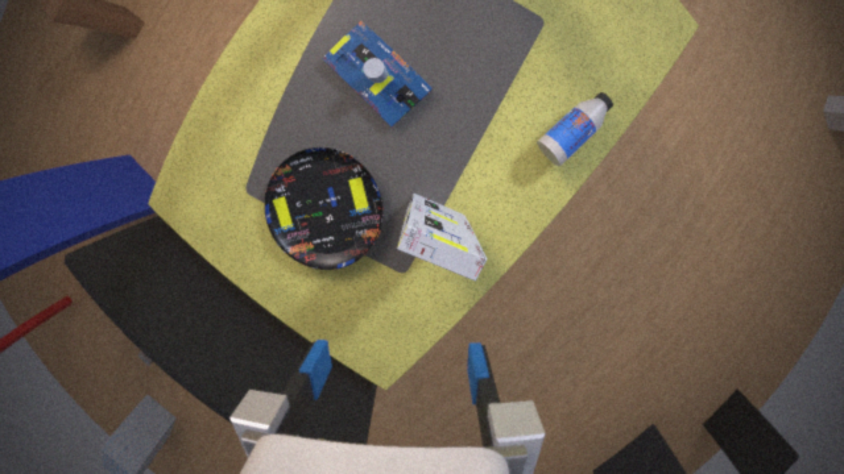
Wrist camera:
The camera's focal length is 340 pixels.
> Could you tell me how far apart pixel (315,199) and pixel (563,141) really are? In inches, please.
15
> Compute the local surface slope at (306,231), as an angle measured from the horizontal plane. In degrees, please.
0
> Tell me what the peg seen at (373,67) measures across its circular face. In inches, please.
1
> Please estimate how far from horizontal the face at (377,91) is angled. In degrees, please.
0
